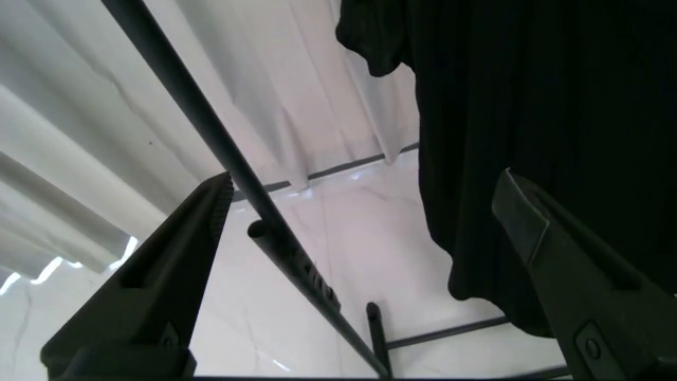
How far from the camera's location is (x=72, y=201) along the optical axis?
4.226 feet

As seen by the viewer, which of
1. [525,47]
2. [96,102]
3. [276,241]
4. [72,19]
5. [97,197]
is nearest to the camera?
[525,47]

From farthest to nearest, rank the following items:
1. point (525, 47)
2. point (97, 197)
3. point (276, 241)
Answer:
point (97, 197) > point (276, 241) > point (525, 47)

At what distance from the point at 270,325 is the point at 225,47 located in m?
0.88

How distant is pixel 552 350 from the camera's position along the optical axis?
0.86 meters

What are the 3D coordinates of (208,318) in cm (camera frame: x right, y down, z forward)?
(-44.8, 44.2, 119.0)

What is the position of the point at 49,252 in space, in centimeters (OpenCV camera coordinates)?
(-127.9, 27.4, 150.5)

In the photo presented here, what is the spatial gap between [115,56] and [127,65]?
3.5 centimetres

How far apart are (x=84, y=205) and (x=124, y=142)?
1.150 feet

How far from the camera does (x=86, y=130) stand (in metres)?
1.09

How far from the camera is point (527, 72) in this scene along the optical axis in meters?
0.28

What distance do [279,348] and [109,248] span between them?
908 millimetres

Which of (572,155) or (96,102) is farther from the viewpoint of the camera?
(96,102)

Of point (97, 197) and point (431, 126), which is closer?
point (431, 126)

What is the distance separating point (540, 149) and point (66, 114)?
1.26m

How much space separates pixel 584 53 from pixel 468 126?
13.7 cm

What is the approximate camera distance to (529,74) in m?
0.28

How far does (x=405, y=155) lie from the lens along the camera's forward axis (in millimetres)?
1405

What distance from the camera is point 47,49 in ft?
3.09

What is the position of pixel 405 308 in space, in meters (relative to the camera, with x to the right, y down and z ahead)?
(0.203, 0.353, 1.030)

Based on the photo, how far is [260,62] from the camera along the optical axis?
109.1 cm

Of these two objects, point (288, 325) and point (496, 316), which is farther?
point (288, 325)

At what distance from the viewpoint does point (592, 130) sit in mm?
273
